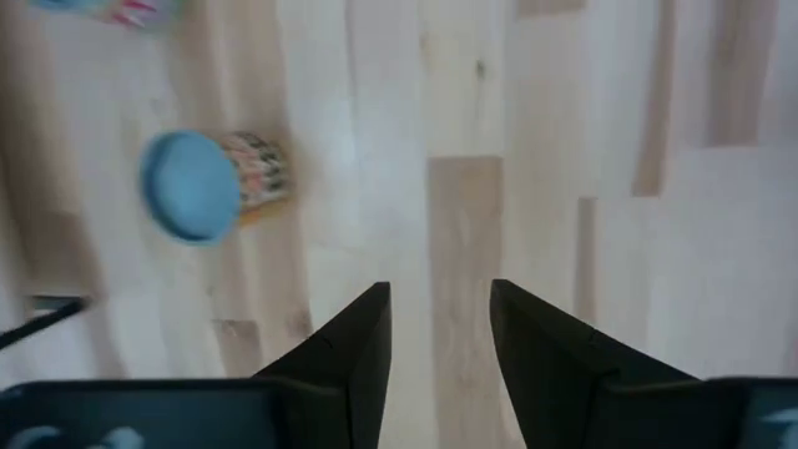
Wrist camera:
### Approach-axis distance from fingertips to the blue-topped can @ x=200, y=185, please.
Roughly 124 mm ahead of the tips.

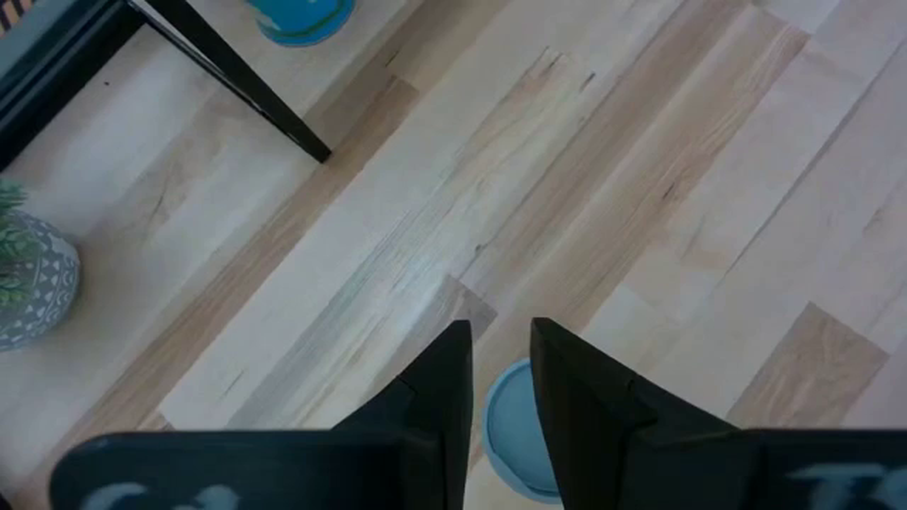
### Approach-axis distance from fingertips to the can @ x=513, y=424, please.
Roughly 79 mm ahead of the tips.

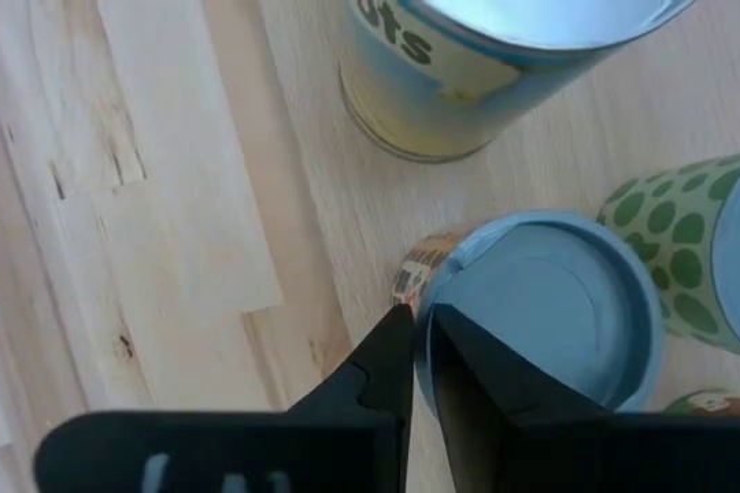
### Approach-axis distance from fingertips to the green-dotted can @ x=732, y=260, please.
Roughly 15 mm ahead of the tips.

